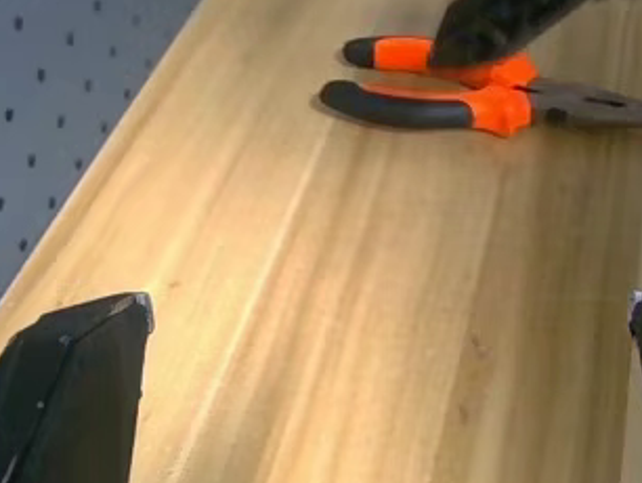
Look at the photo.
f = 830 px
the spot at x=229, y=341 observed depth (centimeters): 31
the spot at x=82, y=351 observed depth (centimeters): 8
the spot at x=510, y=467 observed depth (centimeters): 27
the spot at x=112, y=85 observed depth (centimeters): 38
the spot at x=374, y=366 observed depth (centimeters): 30
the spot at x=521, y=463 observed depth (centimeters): 27
